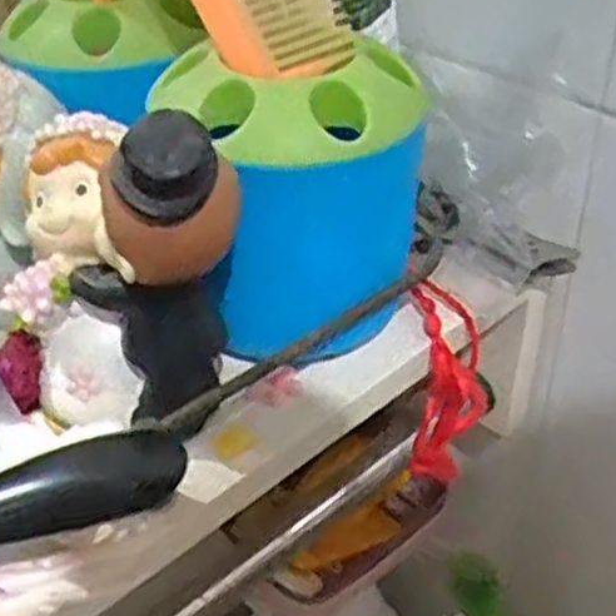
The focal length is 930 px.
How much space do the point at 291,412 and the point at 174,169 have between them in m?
0.119

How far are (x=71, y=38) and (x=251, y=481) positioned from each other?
0.592 ft

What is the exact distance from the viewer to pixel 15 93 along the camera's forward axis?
32.3 centimetres

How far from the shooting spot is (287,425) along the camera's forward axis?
1.060ft

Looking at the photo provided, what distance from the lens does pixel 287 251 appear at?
0.309m

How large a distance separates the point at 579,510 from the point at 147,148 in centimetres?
38.1

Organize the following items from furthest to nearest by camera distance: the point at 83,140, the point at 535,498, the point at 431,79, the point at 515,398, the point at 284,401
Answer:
the point at 535,498 → the point at 515,398 → the point at 431,79 → the point at 284,401 → the point at 83,140

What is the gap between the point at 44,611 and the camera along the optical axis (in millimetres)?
265

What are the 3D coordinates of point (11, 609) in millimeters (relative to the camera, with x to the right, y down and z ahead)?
(-86, 88, 265)

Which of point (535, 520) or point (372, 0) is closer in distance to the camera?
point (372, 0)

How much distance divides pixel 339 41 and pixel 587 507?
0.323m

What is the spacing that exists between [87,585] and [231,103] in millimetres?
155

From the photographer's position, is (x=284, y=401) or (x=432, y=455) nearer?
(x=284, y=401)

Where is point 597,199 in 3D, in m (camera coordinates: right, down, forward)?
(0.115, -0.043, 0.376)

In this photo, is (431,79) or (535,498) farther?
(535,498)

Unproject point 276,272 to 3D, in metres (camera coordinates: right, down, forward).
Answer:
(-0.011, -0.012, 0.315)

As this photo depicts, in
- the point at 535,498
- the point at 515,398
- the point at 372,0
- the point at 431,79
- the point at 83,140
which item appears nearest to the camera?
the point at 83,140

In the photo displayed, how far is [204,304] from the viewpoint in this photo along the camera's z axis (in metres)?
0.295

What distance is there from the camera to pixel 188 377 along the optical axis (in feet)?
0.983

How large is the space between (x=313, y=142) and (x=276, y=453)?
0.105 metres

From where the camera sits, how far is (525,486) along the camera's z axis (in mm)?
532

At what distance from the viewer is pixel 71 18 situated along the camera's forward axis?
13.97 inches

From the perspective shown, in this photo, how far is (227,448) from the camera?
12.35 inches
